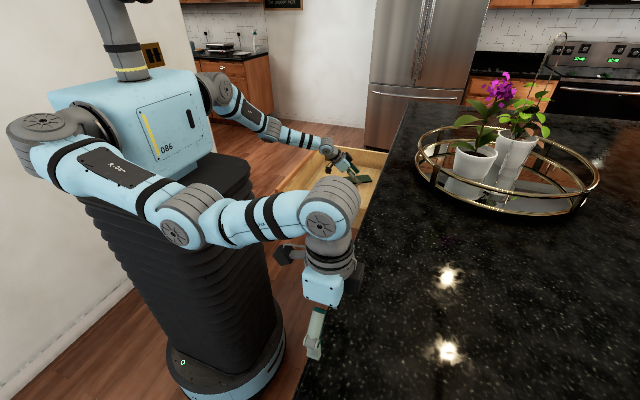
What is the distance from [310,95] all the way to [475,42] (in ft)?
7.021

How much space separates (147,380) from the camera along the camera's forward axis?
1.260 meters

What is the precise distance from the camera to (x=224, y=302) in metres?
0.817

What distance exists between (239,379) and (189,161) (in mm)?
868

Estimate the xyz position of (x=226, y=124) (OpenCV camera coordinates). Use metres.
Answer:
(-1.389, -1.121, 4.004)

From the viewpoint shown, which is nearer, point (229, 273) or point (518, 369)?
point (518, 369)

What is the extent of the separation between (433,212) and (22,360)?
187.8cm

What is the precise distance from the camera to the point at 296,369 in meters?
1.293

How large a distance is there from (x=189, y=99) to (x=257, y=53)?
343.5 cm

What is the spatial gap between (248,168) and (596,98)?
3106mm

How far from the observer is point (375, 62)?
2.660 m

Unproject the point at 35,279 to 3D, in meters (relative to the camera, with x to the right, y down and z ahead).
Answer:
(-1.280, 0.358, 1.212)

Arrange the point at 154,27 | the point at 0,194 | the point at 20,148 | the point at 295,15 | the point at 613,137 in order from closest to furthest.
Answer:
the point at 20,148
the point at 0,194
the point at 613,137
the point at 154,27
the point at 295,15

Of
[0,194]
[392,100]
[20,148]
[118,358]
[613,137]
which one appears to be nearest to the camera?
[20,148]

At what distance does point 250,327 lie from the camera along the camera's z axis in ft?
3.247

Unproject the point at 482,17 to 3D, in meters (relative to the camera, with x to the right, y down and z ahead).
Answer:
(1.328, -1.492, 2.204)

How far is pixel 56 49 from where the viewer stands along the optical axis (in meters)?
1.122

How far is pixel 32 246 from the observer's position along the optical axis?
117.9 centimetres

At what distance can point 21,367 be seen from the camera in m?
1.229

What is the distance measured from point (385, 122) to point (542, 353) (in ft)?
8.897

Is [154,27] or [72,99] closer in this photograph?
[72,99]

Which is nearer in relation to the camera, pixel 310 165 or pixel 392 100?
pixel 310 165

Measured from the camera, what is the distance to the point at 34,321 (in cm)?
124.1
